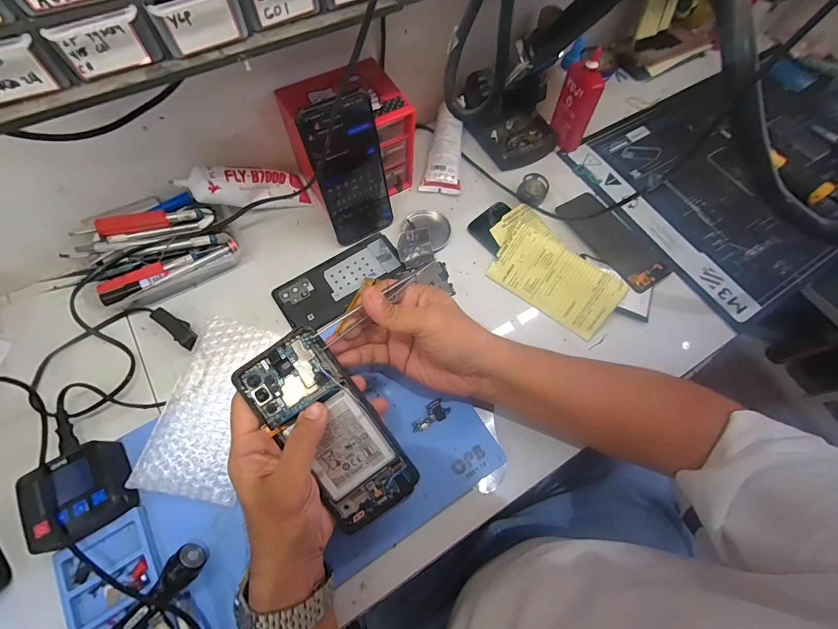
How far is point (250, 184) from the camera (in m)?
0.44
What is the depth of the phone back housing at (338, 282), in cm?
45.2
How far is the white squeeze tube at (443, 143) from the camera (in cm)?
52.7
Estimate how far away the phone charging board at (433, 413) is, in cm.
38.2
